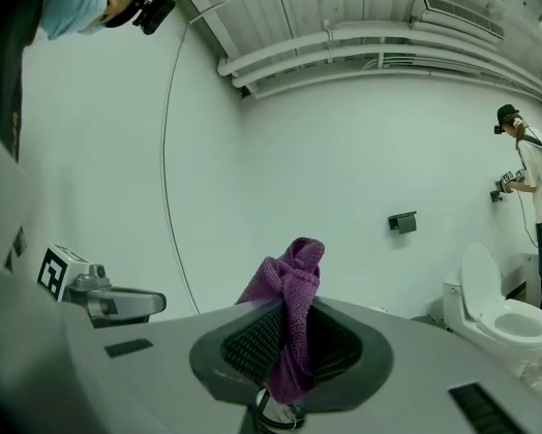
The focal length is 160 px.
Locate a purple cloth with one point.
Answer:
(293, 293)

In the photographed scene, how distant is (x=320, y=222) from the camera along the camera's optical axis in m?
1.108

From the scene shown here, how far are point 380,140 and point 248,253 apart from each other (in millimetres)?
1386

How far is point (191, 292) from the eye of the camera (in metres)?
0.635

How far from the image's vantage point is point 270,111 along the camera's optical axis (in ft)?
4.599

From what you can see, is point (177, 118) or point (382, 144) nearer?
point (177, 118)

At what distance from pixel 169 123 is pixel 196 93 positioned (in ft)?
1.357

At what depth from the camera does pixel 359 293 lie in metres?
0.940

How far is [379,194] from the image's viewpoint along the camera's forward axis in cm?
97.3

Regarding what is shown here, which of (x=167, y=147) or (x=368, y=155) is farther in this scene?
(x=368, y=155)

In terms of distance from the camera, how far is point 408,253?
0.847 metres

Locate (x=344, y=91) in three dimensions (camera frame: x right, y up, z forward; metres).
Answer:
(0.675, 1.225, 1.157)

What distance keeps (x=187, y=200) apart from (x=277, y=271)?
2.518 feet

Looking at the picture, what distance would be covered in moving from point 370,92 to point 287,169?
114.7cm

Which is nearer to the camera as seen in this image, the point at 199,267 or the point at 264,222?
the point at 199,267

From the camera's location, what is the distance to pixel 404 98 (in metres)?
0.938

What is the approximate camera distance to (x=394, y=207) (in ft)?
3.024

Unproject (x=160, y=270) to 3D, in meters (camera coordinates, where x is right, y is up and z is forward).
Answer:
(-0.427, -0.201, 0.535)
